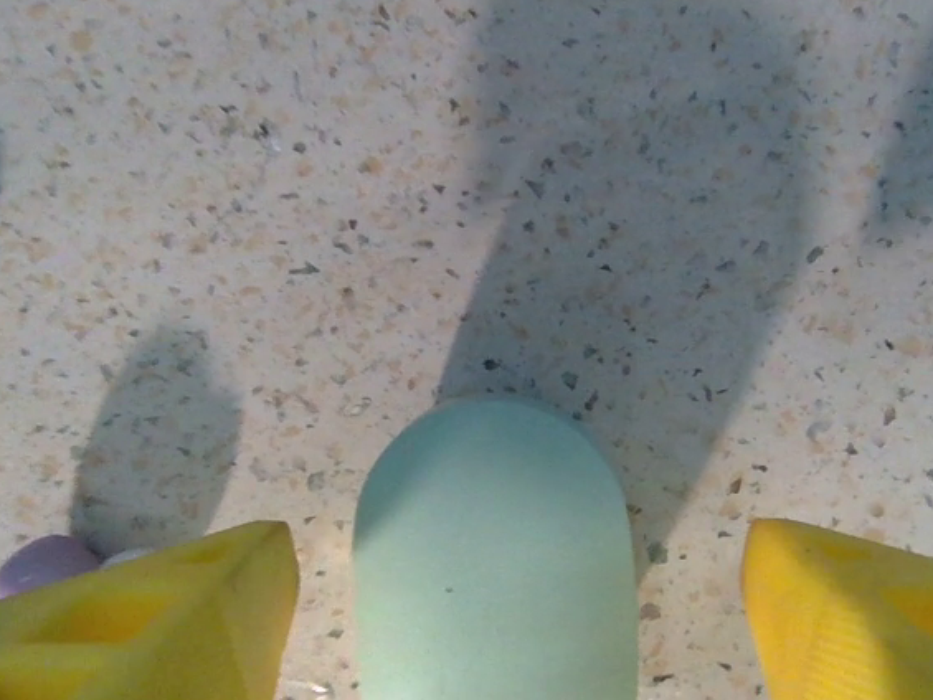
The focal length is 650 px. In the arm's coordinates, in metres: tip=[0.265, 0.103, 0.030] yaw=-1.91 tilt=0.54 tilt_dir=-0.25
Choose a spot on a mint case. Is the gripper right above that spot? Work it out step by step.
Mint case: at (492, 557)
Spot straight below the gripper: (519, 550)
Offset right in the image ~ -0.004 m
Offset up in the image ~ -0.001 m
Image right, in the arm's axes = (cos(yaw), sin(yaw)) = (cos(-1.91), sin(-1.91)) = (-0.333, -0.943)
Image up, in the arm's axes = (-sin(yaw), cos(yaw)) = (0.943, -0.333)
Move = offset right * image right + offset up * image up = -0.004 * (-0.333, -0.943) + (-0.001) * (0.943, -0.333) = (0.000, 0.004) m
New position = tip + move = (0.265, 0.103) + (0.000, 0.004) = (0.265, 0.107) m
Distance to move = sqrt(0.000**2 + 0.004**2) = 0.004 m
Lined up (within 0.02 m)? 0.004 < 0.02, so yes
